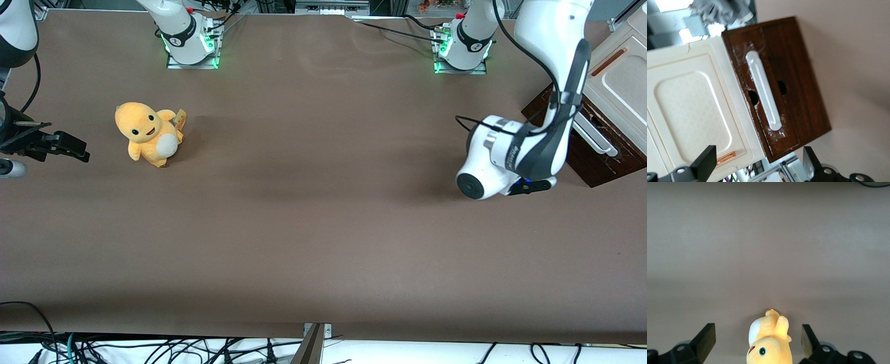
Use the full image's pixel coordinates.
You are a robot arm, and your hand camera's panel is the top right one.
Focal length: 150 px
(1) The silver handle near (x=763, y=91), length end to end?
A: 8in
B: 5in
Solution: A
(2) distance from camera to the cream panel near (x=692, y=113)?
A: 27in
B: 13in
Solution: B
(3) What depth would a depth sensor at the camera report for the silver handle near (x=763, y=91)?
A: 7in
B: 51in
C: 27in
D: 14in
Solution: D
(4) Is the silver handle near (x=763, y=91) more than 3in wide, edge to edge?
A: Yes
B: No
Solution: B
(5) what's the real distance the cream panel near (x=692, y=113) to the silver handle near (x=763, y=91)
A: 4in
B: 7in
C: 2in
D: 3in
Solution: B
